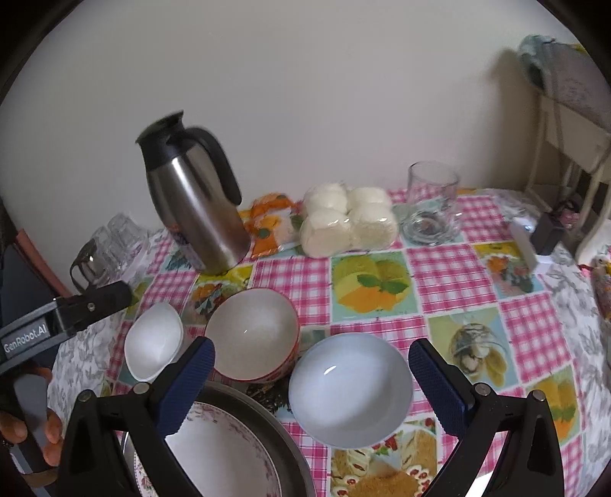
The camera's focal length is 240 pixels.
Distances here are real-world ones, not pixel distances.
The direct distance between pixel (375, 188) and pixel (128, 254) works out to 586 millimeters.
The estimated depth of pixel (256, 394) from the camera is 248 millimeters.
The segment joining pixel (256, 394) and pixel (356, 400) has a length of 118 millimeters.
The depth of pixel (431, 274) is 307 millimeters.
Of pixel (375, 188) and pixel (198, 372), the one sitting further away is pixel (375, 188).
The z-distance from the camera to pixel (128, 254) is 466 millimeters.
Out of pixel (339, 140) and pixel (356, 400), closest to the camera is pixel (356, 400).
